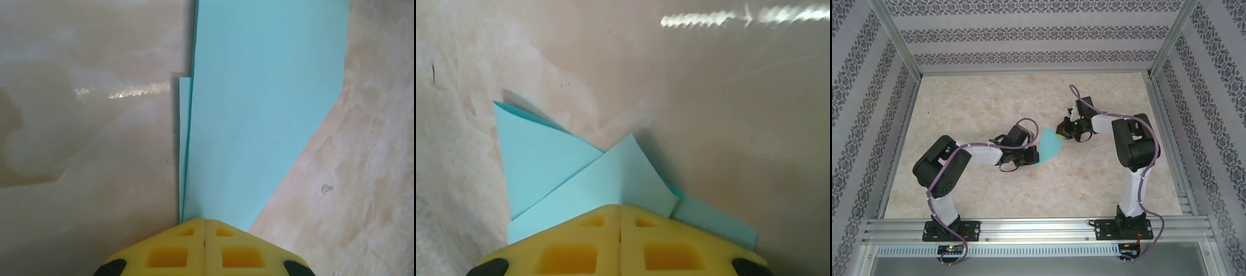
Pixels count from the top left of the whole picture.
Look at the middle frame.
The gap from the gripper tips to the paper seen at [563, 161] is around 27 mm.
